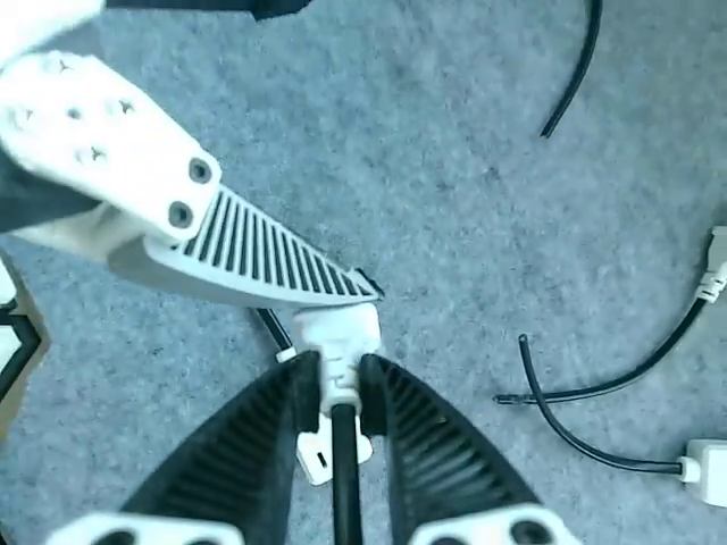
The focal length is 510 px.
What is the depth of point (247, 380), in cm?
22.7
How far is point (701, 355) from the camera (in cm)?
25.7
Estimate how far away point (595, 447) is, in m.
0.246
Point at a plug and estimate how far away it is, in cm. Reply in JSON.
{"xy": [702, 476], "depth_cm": 24.3}
